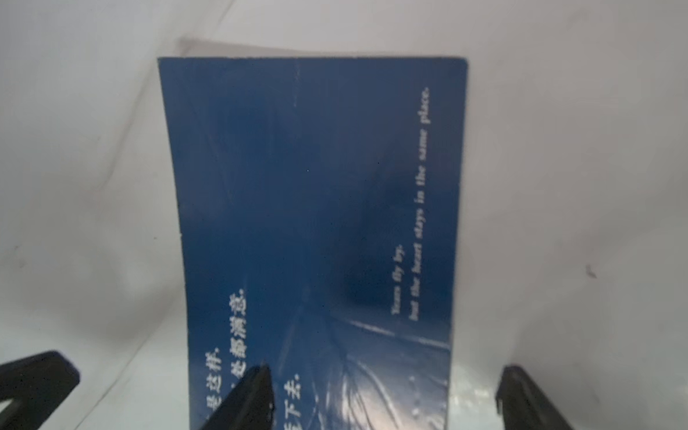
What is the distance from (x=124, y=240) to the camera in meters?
0.155

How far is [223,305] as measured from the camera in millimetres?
140

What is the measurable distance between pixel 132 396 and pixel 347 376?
9.8 centimetres

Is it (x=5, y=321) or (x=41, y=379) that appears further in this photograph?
(x=5, y=321)

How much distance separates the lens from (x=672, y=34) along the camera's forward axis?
0.068 meters

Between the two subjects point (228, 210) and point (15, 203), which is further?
point (15, 203)

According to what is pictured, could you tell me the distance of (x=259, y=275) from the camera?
0.430 ft

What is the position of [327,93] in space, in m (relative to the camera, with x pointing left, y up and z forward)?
(0.004, 0.032, 0.106)

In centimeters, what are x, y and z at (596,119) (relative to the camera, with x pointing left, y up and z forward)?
(-5.5, 1.9, 7.8)

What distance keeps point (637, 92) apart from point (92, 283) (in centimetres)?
19.0

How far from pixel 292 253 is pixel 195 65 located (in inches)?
2.46

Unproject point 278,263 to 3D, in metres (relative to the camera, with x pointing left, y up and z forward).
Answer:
(0.020, -0.013, 0.126)

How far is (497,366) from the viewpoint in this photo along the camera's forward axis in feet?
0.332

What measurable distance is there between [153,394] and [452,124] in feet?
0.486

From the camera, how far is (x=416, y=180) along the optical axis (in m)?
0.100

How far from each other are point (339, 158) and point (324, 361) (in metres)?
0.059

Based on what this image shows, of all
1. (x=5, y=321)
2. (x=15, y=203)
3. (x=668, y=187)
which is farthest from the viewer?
(x=5, y=321)

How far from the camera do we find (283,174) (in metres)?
0.119

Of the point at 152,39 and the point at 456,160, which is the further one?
the point at 152,39

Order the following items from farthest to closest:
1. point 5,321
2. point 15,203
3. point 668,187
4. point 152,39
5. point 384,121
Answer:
point 5,321
point 15,203
point 152,39
point 384,121
point 668,187

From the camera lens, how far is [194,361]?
15.2 cm

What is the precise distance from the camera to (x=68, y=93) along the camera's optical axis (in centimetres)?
15.1

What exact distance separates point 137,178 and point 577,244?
140mm
